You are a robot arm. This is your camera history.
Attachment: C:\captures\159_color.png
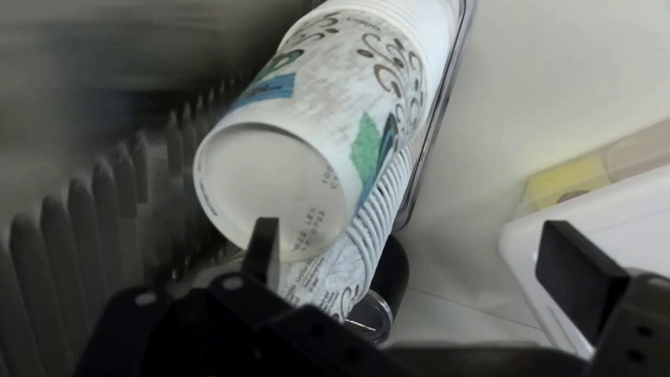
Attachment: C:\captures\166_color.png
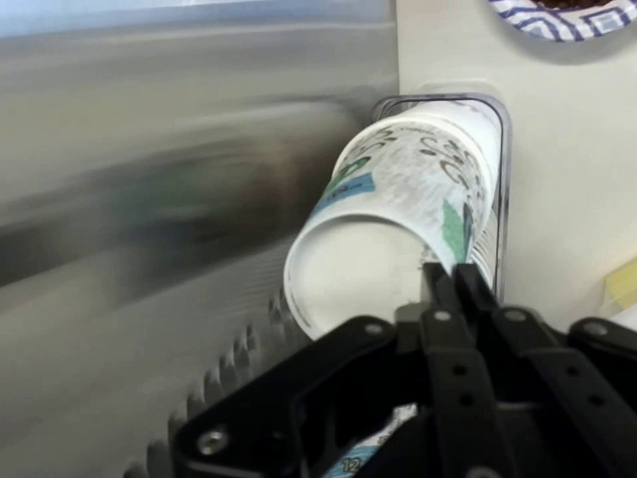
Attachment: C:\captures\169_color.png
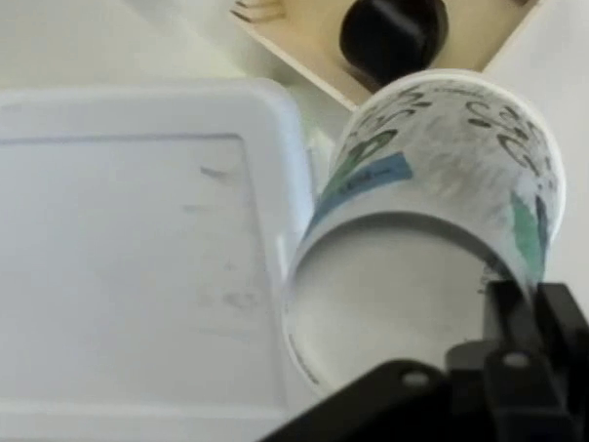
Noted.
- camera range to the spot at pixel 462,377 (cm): 13
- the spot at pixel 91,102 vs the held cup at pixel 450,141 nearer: held cup at pixel 450,141
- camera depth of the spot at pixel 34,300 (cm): 41
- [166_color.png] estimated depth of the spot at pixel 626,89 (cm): 38
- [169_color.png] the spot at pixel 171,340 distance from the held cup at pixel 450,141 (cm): 25
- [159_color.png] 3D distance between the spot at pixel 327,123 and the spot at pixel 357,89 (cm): 3
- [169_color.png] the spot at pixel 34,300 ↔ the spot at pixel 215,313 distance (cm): 10
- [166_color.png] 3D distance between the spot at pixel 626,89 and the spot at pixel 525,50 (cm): 9
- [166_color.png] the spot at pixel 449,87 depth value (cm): 44
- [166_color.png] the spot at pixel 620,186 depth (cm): 42
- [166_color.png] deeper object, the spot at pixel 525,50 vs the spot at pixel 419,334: spot at pixel 525,50
